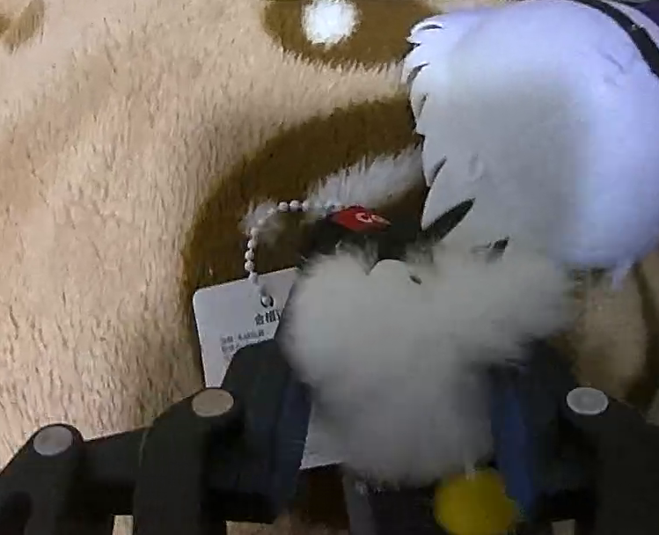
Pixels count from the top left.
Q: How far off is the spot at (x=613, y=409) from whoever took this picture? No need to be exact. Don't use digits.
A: eight centimetres
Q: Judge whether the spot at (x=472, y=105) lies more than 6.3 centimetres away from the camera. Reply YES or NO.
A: YES
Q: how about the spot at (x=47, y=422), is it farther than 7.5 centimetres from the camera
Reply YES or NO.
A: YES
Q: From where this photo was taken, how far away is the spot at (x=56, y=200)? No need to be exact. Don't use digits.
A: fifteen centimetres
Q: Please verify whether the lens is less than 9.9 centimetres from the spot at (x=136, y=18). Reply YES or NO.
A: NO
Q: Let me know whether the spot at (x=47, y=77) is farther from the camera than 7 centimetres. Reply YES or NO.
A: YES
